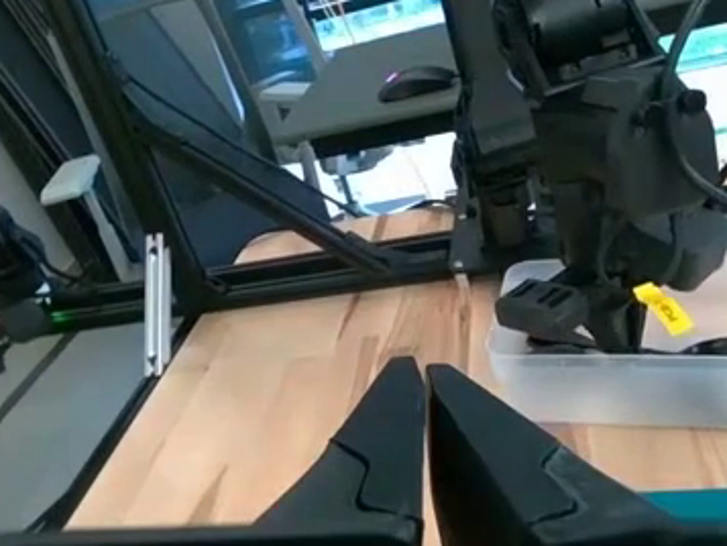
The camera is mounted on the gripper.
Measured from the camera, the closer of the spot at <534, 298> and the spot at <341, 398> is the spot at <534, 298>.
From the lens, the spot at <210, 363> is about 26.4 in away.
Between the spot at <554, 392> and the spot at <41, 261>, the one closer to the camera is the spot at <554, 392>.
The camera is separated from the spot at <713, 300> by 20.3 in.
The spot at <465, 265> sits 25.9 in from the camera.
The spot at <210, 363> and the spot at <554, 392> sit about 14.1 in from each other.
